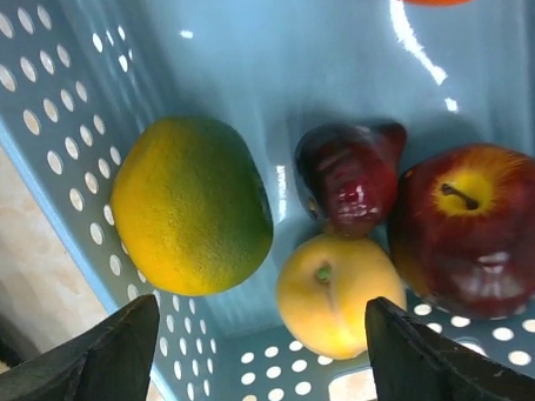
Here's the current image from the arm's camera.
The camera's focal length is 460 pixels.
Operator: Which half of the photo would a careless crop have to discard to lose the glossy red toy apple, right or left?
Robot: right
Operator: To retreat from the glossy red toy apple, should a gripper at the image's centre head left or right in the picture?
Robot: left
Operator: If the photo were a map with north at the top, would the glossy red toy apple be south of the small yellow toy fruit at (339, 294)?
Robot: no
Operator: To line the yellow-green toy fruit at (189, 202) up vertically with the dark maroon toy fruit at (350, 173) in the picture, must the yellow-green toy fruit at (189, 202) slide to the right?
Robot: yes
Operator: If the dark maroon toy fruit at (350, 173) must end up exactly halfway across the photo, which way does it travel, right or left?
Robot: left
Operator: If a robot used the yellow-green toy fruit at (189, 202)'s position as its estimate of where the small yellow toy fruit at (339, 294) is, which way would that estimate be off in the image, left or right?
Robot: left
